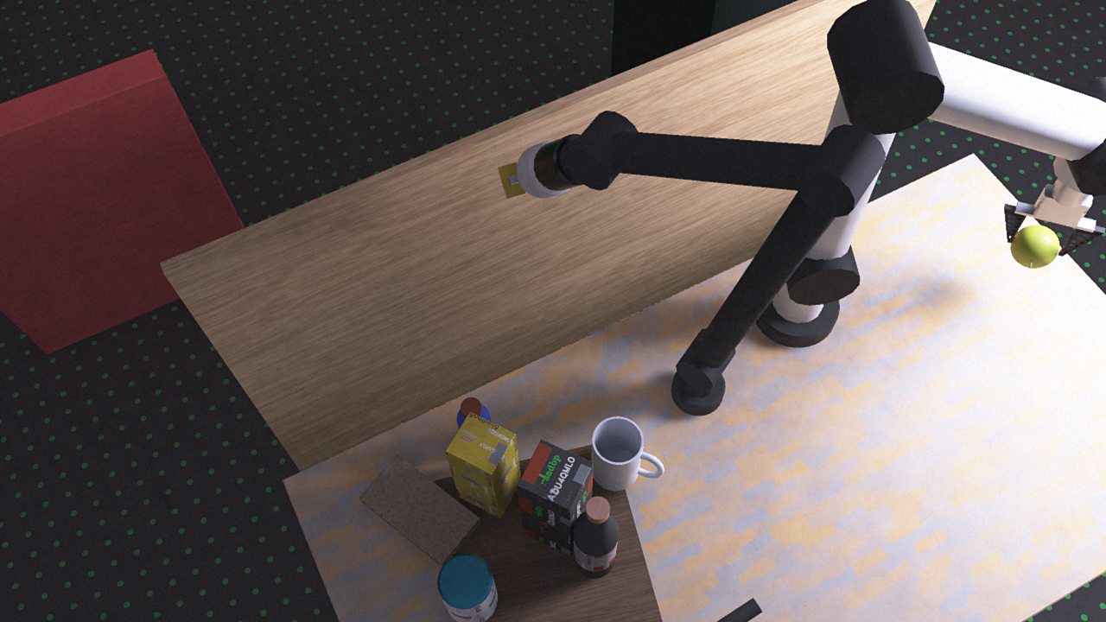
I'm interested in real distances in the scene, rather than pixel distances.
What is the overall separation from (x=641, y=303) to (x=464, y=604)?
38.83 inches

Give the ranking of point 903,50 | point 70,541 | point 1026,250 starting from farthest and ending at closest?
point 70,541 > point 1026,250 > point 903,50

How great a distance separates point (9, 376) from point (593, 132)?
2138mm

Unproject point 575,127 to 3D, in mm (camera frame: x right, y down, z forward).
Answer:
(34, -281, 1506)

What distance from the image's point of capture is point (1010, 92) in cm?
115.1

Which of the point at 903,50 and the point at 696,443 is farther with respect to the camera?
the point at 696,443

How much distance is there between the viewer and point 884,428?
1.521m

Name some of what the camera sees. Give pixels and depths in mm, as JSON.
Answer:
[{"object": "mug", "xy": [619, 447], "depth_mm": 1506}, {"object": "can", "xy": [467, 588], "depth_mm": 1300}]

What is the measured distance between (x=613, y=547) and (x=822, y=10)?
35.78 inches

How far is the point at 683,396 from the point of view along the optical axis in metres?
1.514

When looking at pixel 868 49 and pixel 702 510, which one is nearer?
pixel 868 49

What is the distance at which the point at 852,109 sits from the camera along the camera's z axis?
1.095m

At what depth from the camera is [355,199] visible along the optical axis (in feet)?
4.566

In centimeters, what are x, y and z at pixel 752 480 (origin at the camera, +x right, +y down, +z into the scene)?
(30.0, 25.6, 148.2)

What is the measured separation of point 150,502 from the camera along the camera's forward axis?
7.965 ft

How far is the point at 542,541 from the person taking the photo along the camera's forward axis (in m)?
1.433

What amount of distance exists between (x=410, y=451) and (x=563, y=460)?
33.3 centimetres

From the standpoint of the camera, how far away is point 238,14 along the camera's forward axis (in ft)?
10.643
